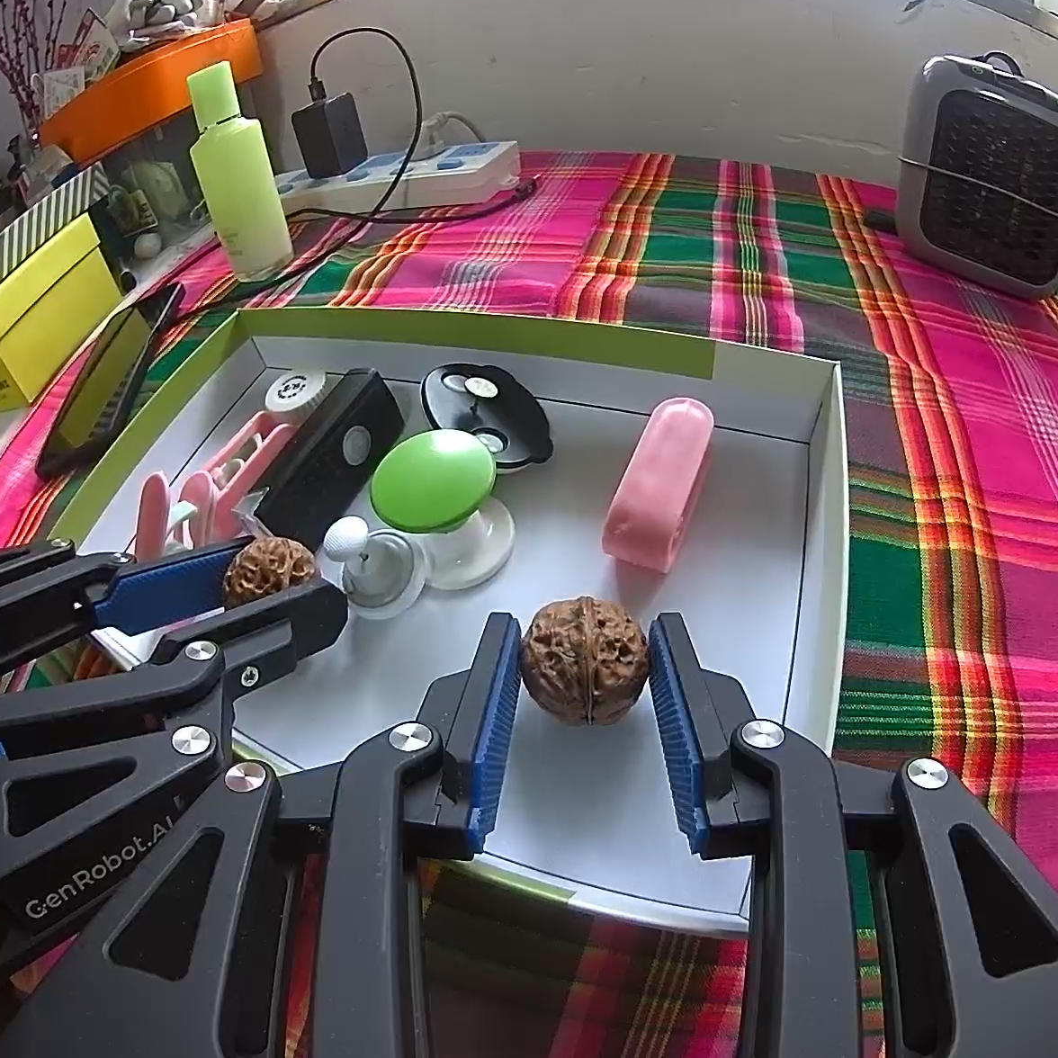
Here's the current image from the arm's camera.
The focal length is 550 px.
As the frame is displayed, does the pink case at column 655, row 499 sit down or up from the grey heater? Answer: down
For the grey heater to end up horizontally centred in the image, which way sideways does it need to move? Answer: left
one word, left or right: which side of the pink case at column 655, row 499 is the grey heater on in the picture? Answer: right
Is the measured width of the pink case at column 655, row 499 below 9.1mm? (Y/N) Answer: N
